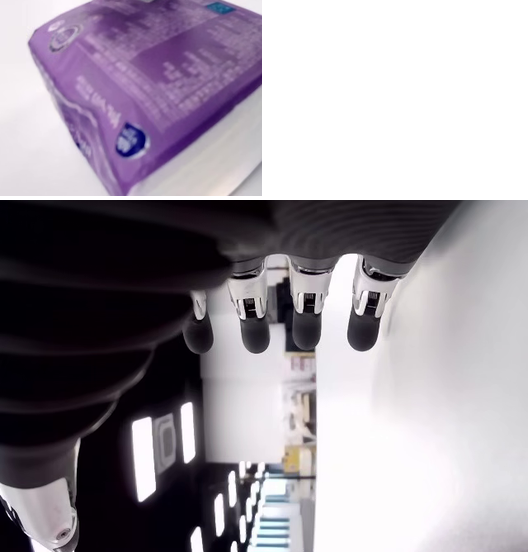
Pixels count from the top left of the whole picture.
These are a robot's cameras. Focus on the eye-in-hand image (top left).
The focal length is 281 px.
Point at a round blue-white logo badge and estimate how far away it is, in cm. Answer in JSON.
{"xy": [131, 140], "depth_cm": 8.2}
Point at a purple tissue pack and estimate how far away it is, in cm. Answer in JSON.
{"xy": [175, 92], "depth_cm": 9.1}
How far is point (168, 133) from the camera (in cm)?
7.9
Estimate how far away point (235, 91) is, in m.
0.09
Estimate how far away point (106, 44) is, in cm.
12.4
